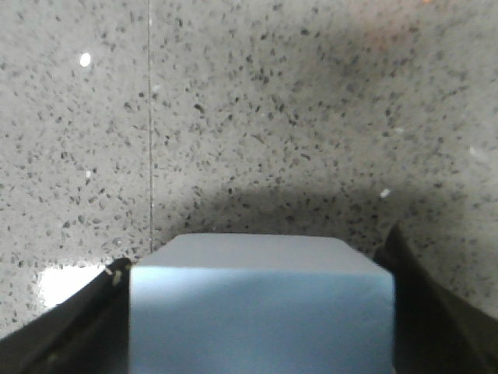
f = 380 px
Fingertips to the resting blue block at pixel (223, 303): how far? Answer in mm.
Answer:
32 mm away.
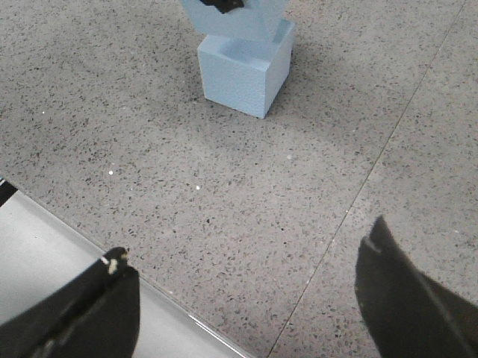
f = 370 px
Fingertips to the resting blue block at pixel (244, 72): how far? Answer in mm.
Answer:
201 mm away.
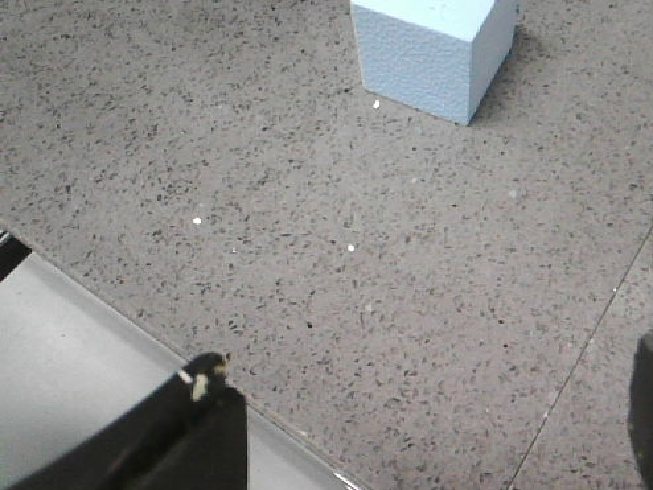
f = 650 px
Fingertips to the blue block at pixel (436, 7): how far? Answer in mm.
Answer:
207 mm away.
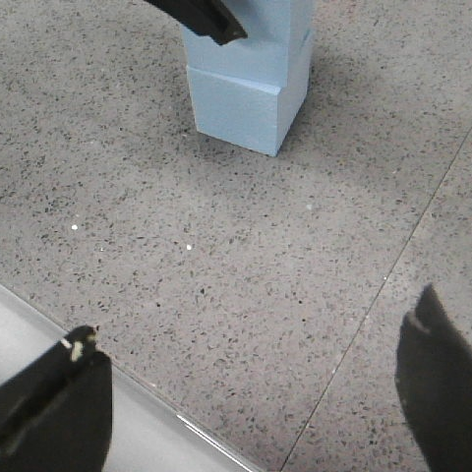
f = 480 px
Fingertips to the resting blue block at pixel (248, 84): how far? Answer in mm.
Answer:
198 mm away.
